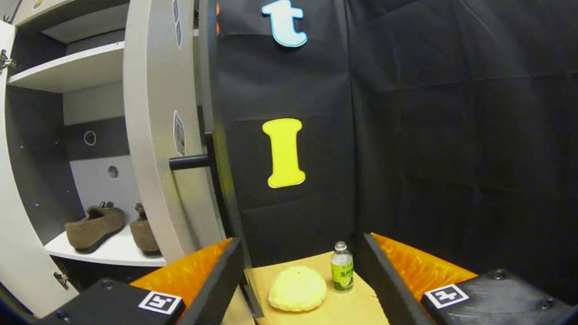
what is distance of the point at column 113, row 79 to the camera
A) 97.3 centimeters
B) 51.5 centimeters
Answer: B
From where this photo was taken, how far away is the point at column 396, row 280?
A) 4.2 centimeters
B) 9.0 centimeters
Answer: B
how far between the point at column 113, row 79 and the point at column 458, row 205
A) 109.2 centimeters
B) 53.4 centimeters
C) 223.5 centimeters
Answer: A
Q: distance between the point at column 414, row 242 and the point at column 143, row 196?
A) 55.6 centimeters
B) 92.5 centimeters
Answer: B
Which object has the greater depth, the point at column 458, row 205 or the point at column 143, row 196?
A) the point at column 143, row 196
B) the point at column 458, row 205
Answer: B
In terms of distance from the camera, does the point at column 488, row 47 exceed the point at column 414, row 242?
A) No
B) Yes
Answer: A
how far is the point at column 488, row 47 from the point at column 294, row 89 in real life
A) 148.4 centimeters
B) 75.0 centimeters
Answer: B
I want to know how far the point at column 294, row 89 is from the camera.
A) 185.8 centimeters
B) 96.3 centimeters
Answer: B
